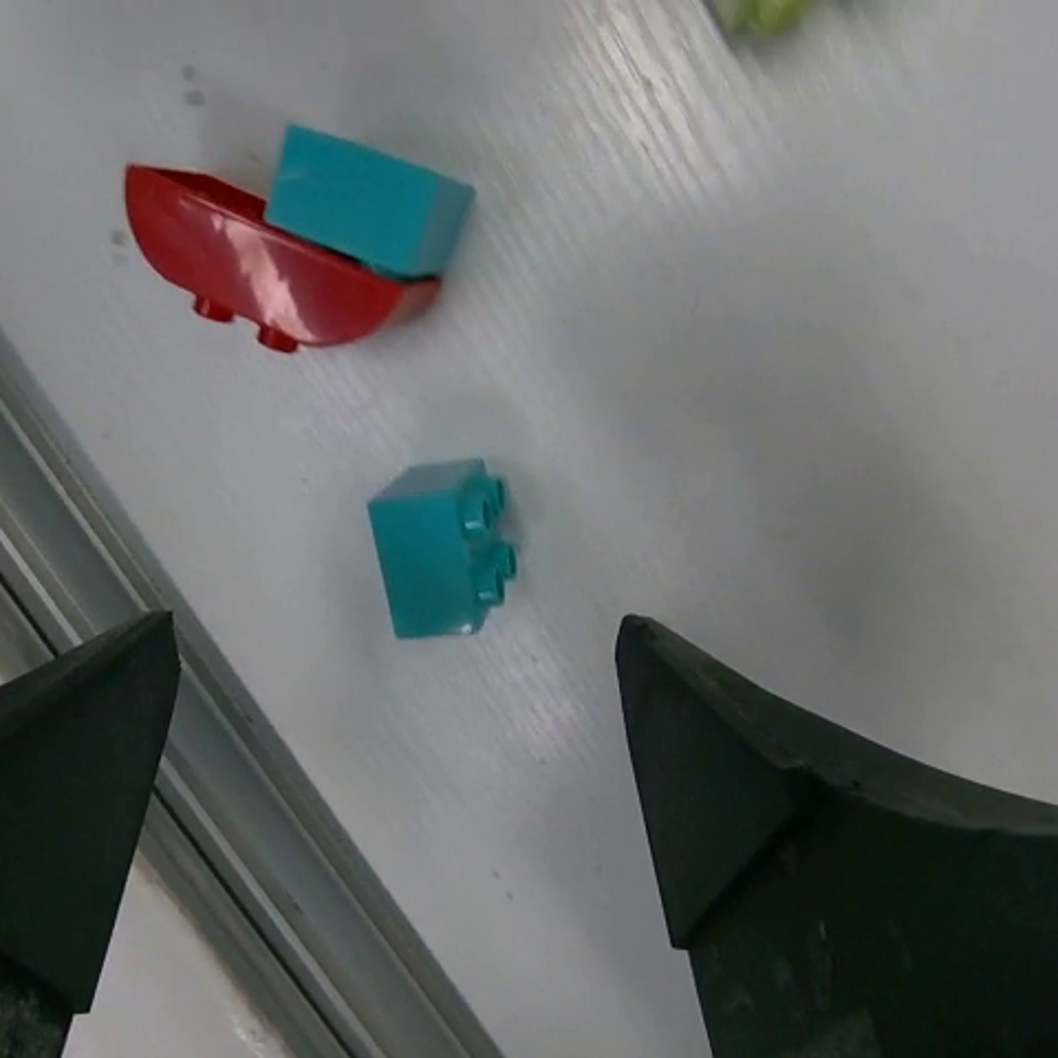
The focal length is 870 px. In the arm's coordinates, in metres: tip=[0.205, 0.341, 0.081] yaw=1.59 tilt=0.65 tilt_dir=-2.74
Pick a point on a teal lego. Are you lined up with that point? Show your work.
Teal lego: at (444, 556)
Where the gripper would land if lowered straight down: (445, 570)
Offset right in the picture: about 0.000 m
Offset up in the picture: about 0.003 m
Picture right, in the arm's axes = (cos(yaw), sin(yaw)) = (cos(1.59), sin(1.59)) = (-0.019, 1.000)
Picture up, in the arm's axes = (-sin(yaw), cos(yaw)) = (-1.000, -0.019)
Move = offset right * picture right + offset up * picture up = 0.000 * (-0.019, 1.000) + 0.003 * (-1.000, -0.019) = (-0.003, 0.000) m
Goal = tip + move = (0.205, 0.341) + (-0.003, 0.000) = (0.202, 0.341) m
Length of the move = sqrt((-0.003)^2 + 0.000^2) = 0.003 m
Lined up (within 0.02 m)? 0.003 < 0.02, so yes
